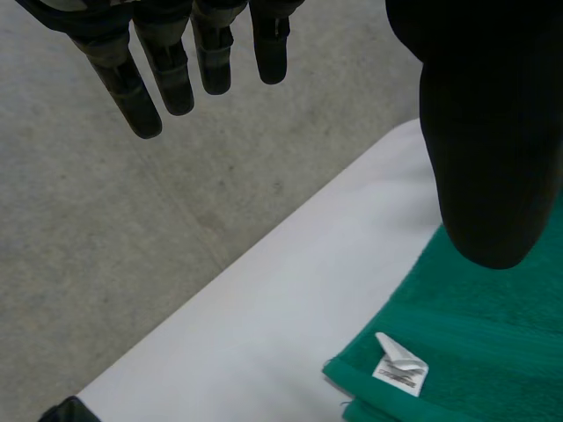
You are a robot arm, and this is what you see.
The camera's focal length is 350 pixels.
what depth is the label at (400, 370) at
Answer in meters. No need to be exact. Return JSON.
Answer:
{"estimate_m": 0.28}
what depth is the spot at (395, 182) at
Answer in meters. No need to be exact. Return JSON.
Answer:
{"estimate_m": 0.63}
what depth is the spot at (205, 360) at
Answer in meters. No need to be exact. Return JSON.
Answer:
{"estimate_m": 0.46}
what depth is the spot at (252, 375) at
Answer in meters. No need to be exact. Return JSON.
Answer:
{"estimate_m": 0.38}
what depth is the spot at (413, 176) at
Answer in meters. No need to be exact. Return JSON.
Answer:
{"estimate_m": 0.61}
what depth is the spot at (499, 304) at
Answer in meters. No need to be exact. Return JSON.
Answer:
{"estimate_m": 0.29}
